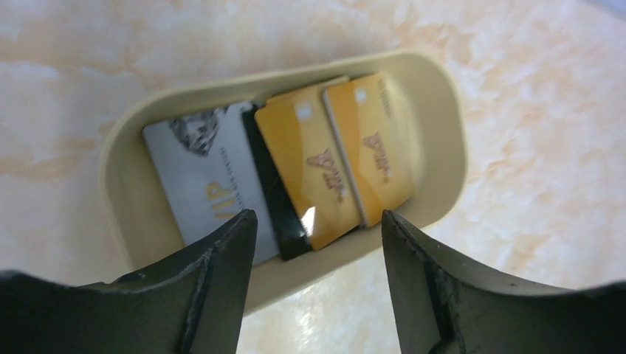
> distance camera the point at 408,210
(Unit: meters)
0.207 m
> Depth estimate for the point at 160,204, please. (Unit: meters)
0.158 m
> Between the point at 404,221 and the point at 610,64, how far is it, in meters?
0.376 m
> Which is nearer in depth, the point at 234,137 or the point at 610,64?
the point at 234,137
> What's the distance to the point at 404,221 from the camera position, in meters?
0.128 m
> depth of the point at 286,175
(Unit: meters)
0.173 m
> Is the camera more than 0.1 m away from the point at 179,82?
yes
